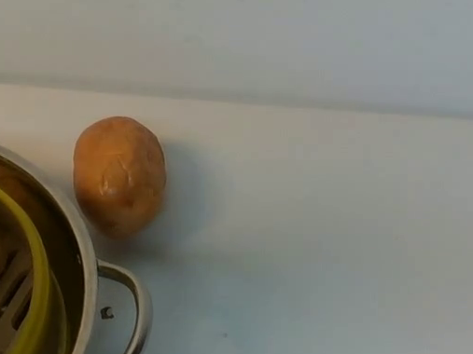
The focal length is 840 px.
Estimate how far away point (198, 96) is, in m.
0.657
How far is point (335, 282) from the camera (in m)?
0.561
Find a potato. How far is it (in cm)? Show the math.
Position in the image: (120, 177)
Edge pixels: (119, 116), (119, 238)
Size in the image = 238 - 116 = 122 px
Actual size ≈ 8.2 cm
Depth = focal length * actual size / size in the image = 840 * 8.2 / 122 = 56.5 cm
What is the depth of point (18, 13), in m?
0.615
